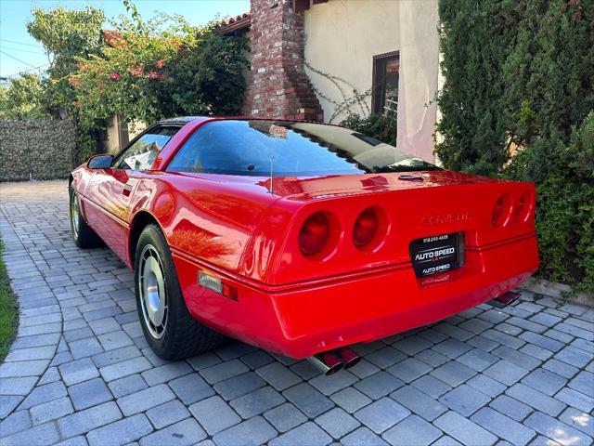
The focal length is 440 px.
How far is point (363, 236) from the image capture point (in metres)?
2.02

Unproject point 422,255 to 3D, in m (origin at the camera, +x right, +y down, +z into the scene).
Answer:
(0.63, 0.16, 2.23)

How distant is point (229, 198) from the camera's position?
6.76 ft

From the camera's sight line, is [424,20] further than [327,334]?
Yes

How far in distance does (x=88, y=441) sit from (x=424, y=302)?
5.41 feet

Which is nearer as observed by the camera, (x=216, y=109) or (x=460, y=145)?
(x=460, y=145)

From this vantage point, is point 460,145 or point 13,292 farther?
point 460,145

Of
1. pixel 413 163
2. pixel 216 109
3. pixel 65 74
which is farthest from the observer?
pixel 65 74

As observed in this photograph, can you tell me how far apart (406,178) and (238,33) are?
343 inches

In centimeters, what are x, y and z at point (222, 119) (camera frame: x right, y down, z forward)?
(-51, -70, 302)

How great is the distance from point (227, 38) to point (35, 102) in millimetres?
10689

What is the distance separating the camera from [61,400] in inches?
89.4

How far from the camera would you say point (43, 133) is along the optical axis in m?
13.5

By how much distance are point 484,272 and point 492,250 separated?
5.7 inches

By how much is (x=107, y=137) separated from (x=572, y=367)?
1717cm

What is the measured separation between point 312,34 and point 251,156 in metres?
6.60

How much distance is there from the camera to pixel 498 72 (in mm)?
4137

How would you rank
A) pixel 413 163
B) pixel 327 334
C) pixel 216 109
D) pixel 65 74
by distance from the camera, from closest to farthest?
pixel 327 334 < pixel 413 163 < pixel 216 109 < pixel 65 74

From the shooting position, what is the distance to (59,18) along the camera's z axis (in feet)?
49.8

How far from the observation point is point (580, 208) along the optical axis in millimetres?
3518

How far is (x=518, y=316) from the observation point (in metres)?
3.41

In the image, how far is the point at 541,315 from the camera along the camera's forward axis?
11.3 feet

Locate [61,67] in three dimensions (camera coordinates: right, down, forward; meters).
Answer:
(-8.02, -5.30, 15.16)
